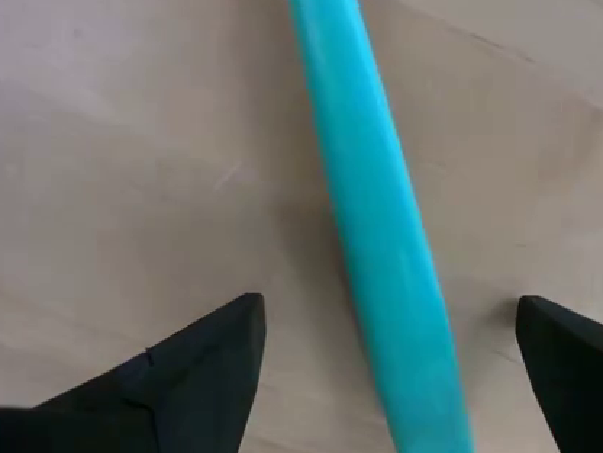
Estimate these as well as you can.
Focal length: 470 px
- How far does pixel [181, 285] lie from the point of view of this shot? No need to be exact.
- 11 centimetres
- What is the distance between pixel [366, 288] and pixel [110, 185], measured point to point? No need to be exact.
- 6 centimetres
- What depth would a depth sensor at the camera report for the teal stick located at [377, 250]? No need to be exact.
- 9 centimetres
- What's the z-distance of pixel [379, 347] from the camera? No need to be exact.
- 10 centimetres
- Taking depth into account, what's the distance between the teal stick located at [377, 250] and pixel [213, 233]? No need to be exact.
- 4 centimetres
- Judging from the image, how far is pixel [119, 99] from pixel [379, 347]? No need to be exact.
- 7 centimetres
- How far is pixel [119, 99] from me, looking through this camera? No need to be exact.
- 9 centimetres
